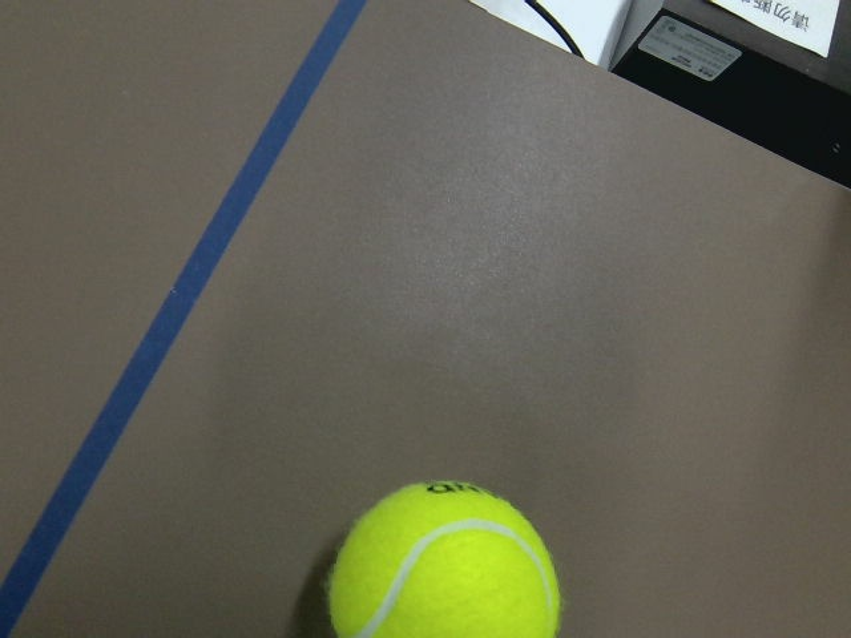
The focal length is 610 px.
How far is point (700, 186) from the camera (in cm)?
27.0
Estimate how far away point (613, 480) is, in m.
0.237
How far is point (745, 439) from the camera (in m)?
0.251
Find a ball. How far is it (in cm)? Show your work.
Location: (442, 561)
Endpoints: (337, 559), (549, 559)
Span in the image = 549 - 337 = 212 px
True span ~ 6.3 cm
Depth = focal length * true span / span in the image = 610 * 6.3 / 212 = 18.1 cm
